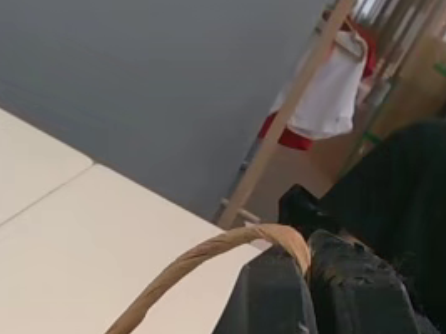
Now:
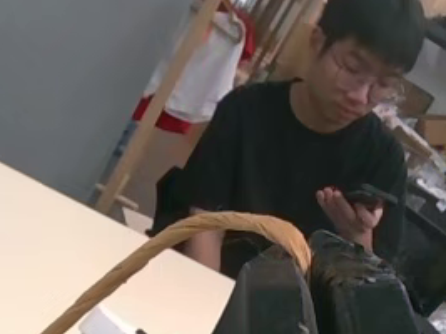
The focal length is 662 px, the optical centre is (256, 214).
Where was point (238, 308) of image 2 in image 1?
on the gripper
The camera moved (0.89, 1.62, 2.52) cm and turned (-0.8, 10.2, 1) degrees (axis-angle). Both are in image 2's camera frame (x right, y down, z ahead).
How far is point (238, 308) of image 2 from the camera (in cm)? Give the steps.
In image 1: it moves with the camera, so can't triangulate
Depth by eye ~ 7.2 cm
